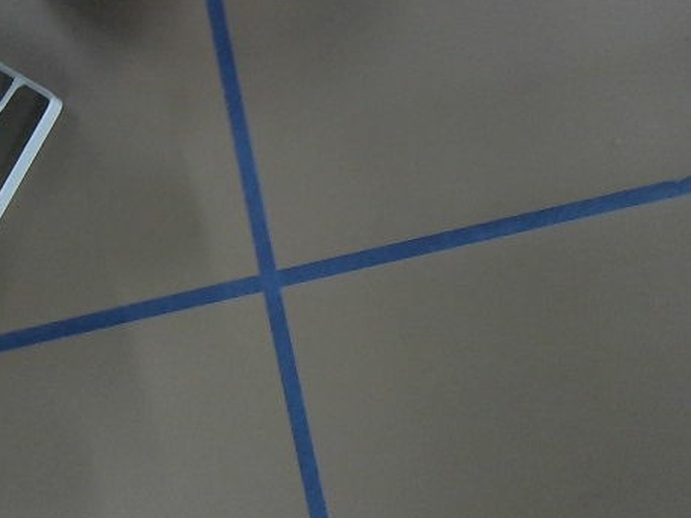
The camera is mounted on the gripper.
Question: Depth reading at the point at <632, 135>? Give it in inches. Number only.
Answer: 16.0

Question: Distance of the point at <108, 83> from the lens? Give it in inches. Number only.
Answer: 15.7

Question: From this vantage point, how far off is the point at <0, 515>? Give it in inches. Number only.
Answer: 15.3

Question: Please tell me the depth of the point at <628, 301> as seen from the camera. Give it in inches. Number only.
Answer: 15.8

